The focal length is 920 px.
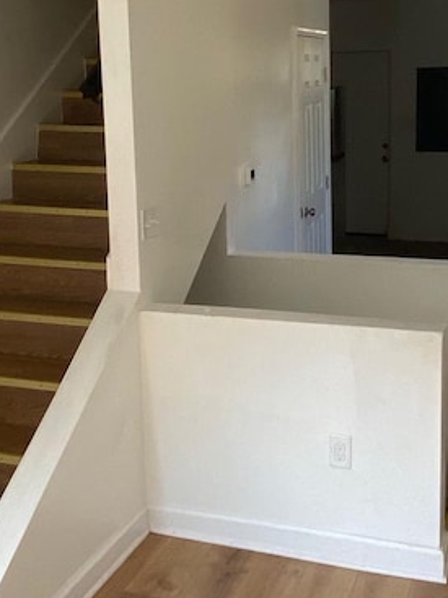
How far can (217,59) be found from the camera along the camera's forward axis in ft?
13.2

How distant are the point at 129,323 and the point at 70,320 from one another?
0.97 feet

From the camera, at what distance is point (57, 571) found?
3019mm

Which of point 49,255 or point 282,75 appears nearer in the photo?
point 49,255

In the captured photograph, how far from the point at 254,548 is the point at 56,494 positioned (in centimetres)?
87

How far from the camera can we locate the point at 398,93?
8950 mm

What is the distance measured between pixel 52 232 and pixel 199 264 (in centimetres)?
67

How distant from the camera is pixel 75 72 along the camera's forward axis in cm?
487

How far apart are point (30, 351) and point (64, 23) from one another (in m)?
2.02

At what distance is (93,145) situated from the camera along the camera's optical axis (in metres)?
4.46

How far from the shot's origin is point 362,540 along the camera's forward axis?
330 centimetres

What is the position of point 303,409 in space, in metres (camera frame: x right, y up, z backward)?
(0.28, -0.38, -3.28)

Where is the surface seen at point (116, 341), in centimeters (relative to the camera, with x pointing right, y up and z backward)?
(-38, -14, -329)

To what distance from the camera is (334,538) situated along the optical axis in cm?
333

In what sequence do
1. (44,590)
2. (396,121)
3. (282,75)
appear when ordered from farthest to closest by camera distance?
1. (396,121)
2. (282,75)
3. (44,590)

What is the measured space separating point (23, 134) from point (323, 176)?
232 centimetres

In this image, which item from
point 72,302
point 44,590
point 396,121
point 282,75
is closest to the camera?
point 44,590

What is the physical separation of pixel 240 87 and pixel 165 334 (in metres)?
1.50

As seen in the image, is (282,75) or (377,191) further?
(377,191)

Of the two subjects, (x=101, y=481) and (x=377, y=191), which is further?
(x=377, y=191)

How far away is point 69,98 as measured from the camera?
469cm

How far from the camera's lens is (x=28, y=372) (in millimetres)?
3469

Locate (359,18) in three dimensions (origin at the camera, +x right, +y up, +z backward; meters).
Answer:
(1.34, 2.78, -8.92)
